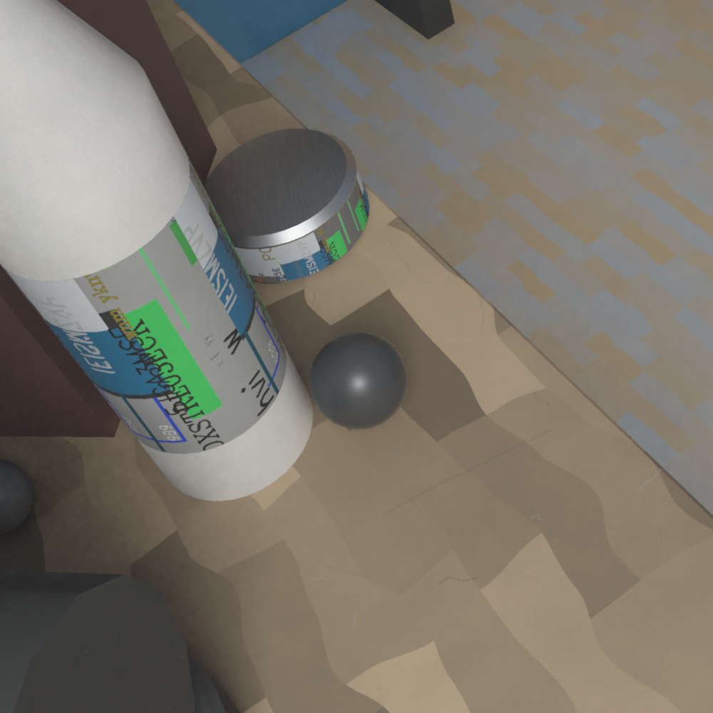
In this picture, how far from the camera is the can at column 289, row 203 in centimeters? Answer: ~51.3 cm
How far apart are the ball at column 358, row 380 and the can at column 289, row 203 in real space, point to point in centimeters? Answer: ~12.3 cm
Which would the camera see as farther away: the ball at column 358, row 380 or pixel column 676, row 353? Answer: Pixel column 676, row 353
i need the depth for pixel column 120, row 185
(in centimeters) Answer: ~32.7 cm
Which of pixel column 33, row 208 and pixel column 89, row 388 is the camera farther from? Answer: Pixel column 89, row 388
Compare the depth of pixel column 18, row 184 and pixel column 42, row 545; which is closer to the camera? Answer: Pixel column 18, row 184
